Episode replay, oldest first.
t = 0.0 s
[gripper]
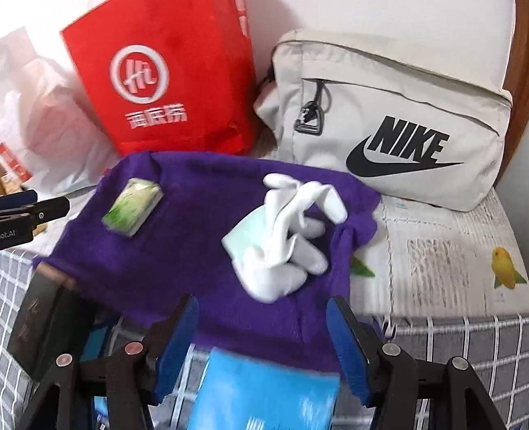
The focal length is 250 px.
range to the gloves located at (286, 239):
0.192 metres
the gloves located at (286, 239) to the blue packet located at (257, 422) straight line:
0.133 metres
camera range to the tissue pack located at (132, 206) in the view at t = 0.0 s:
0.276 metres
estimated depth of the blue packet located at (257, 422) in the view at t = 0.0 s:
0.109 metres
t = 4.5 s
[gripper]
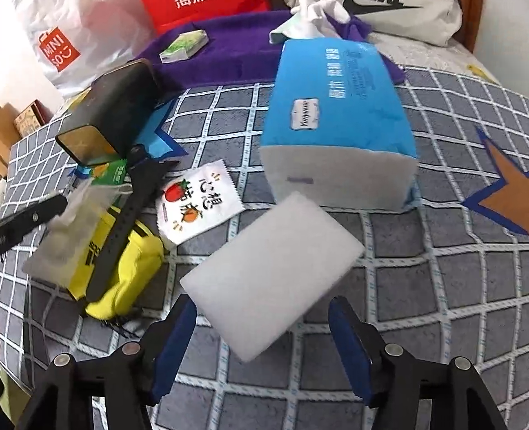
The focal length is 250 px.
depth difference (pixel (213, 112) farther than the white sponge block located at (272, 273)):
0.120 metres
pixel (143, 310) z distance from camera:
0.149 metres
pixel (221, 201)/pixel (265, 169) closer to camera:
pixel (265, 169)
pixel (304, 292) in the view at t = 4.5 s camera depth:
0.108 metres
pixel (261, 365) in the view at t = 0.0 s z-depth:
0.135 metres
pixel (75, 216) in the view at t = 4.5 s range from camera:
0.167 metres
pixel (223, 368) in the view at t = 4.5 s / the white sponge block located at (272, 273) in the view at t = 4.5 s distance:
0.068 metres
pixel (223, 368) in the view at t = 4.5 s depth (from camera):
0.125 metres
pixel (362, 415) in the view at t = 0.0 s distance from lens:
0.141 metres
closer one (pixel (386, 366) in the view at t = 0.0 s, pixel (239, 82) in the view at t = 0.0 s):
pixel (386, 366) in the view at t = 0.0 s
